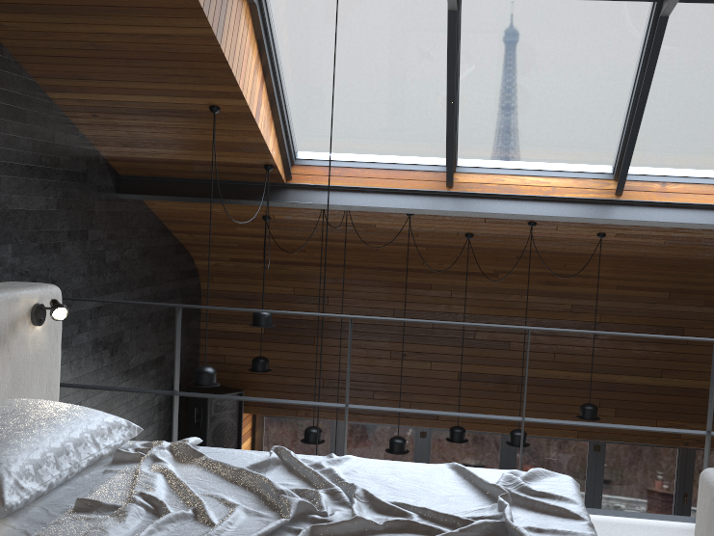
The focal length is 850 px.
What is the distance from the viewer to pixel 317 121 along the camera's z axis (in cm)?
667

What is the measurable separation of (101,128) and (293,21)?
5.27 feet

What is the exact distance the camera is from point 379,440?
962cm

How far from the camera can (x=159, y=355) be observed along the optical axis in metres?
8.19

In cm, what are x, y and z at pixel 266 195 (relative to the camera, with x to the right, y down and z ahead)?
(-73, -58, 693)

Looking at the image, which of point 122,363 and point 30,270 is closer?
point 30,270

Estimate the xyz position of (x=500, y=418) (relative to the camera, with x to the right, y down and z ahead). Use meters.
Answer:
(0.74, 0.78, 4.37)

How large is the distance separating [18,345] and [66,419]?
602 millimetres

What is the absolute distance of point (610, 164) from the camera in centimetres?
660

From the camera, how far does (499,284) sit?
8.67 metres

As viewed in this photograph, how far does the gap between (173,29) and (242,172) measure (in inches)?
76.3

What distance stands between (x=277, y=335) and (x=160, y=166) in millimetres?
2930

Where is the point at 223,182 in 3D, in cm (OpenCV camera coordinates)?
(-108, -69, 700)

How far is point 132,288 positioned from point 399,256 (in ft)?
8.30

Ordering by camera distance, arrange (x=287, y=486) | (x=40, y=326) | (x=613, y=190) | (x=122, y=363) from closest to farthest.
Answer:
(x=287, y=486), (x=40, y=326), (x=613, y=190), (x=122, y=363)

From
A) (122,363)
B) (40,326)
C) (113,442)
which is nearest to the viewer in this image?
(113,442)

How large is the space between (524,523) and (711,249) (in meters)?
5.75

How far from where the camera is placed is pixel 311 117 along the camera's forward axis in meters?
6.64

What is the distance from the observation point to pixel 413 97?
634 centimetres

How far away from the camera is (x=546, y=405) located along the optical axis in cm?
886

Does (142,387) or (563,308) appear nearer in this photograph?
(142,387)

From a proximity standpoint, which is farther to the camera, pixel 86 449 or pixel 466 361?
pixel 466 361

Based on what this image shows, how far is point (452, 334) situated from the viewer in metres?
8.96
